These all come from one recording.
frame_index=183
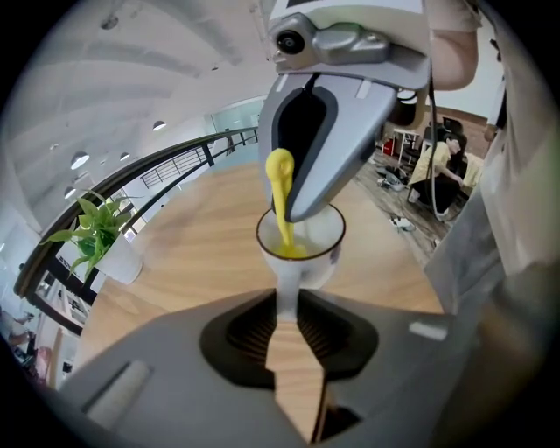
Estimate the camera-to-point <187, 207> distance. 43.1 centimeters.
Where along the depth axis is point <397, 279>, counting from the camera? 13.8 centimeters.
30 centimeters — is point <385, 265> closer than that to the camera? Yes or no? Yes.
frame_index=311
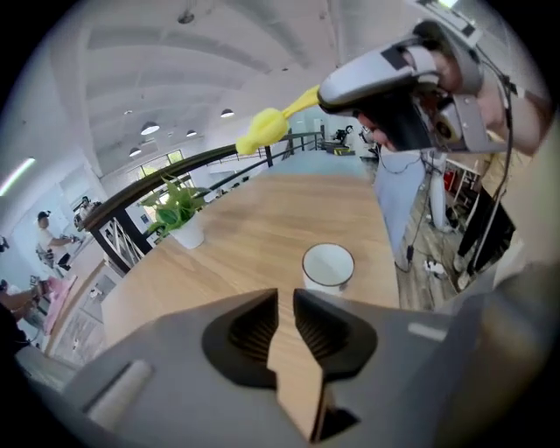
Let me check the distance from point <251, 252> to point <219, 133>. 707.7 centimeters.
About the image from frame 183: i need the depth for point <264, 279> 18.1 centimeters.
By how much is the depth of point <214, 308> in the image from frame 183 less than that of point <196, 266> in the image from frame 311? 27.6 centimeters.
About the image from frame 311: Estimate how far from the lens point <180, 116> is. 388.5 centimeters.
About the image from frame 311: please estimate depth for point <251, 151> 11.2 centimeters.
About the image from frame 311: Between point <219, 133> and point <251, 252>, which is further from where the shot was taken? Point <219, 133>.
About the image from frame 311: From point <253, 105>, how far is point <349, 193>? 607.5 centimeters.
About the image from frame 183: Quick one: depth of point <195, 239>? 27.7 centimeters.
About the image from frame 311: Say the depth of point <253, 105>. 421.1 centimeters.
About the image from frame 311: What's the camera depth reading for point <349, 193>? 57.2 centimeters.
